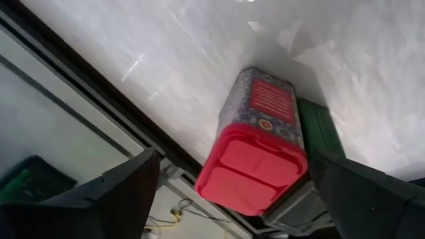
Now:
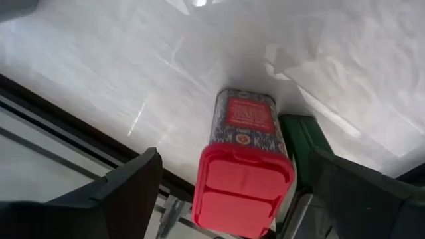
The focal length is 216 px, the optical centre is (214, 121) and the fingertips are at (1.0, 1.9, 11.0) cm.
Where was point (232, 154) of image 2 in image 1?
[254, 138]
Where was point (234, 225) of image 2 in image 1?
[234, 201]
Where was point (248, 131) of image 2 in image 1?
[271, 118]
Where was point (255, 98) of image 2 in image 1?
[278, 84]
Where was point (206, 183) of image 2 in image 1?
[220, 159]
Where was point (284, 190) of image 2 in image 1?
[293, 180]
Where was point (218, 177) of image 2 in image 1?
[234, 156]
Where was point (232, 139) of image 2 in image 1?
[255, 122]
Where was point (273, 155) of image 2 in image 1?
[293, 146]
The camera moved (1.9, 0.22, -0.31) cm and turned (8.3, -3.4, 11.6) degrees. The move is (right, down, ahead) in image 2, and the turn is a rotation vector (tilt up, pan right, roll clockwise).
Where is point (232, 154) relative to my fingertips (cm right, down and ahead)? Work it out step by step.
In image 1: (254, 138)
Lens distortion: small
Without the rotation = (254, 138) rotated by (-8.3, 3.4, -11.6) degrees = (274, 160)
Shift in x = 274 − 232 = 42 px
Pixels from centre = 274 − 214 = 60 px
Depth = (focal length × move right − pixels from centre × move ahead) / shift = (216 × 1.9 − 60 × (-0.31)) / 42 = (410.4 − (-18.6)) / 42 = 429 / 42 = 10.2 cm
Right of the camera = (x − centre x) × depth / focal length = (232 − 214) × 10.2 / 216 = 0.8 cm
Down from the camera = (y − centre y) × depth / focal length = (154 − 121) × 10.2 / 216 = 1.6 cm
Offset = (right, down, depth) − fingertips = (0.8, 1.6, 10.2) − (1.0, 1.9, 11.0) = (-0.2, -0.3, -0.8) cm
Between the fingers? yes
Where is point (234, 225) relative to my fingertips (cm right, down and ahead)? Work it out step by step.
In image 1: (234, 201)
Lens distortion: small
Without the rotation = (234, 201) rotated by (-8.3, 3.4, -11.6) degrees = (269, 232)
Shift in x = 269 − 234 = 35 px
Pixels from centre = 269 − 214 = 55 px
Depth = (focal length × move right − pixels from centre × move ahead) / shift = (216 × 1.9 − 55 × (-0.31)) / 35 = (410.4 − (-17.05)) / 35 = 427.45 / 35 = 12.2 cm
Right of the camera = (x − centre x) × depth / focal length = (234 − 214) × 12.2 / 216 = 1.1 cm
Down from the camera = (y − centre y) × depth / focal length = (225 − 121) × 12.2 / 216 = 5.9 cm
Offset = (right, down, depth) − fingertips = (1.1, 5.9, 12.2) − (1.0, 1.9, 11.0) = (0.1, 4.0, 1.2) cm
Between the fingers? no
